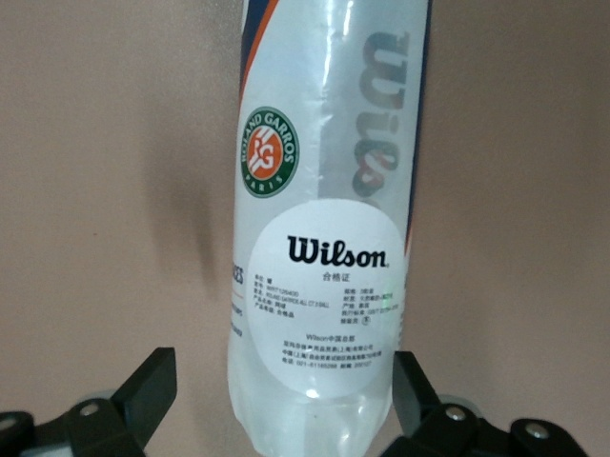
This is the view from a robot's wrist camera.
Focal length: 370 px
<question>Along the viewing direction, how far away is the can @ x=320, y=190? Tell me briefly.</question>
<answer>12.2 cm or so.</answer>
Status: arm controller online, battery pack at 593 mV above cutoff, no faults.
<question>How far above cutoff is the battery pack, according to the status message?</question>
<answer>593 mV</answer>
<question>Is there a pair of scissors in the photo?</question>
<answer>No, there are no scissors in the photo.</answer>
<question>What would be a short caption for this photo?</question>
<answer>Wilson container near black gripper fingers</answer>
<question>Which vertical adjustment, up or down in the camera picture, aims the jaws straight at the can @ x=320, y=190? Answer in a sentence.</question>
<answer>Go up to aim at the can @ x=320, y=190.</answer>
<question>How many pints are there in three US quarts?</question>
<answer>There are six US pints in three US quarts.</answer>
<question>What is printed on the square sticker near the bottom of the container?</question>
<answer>The sticker is actually round, and it has the Wilson name with smaller Chinese text below.</answer>
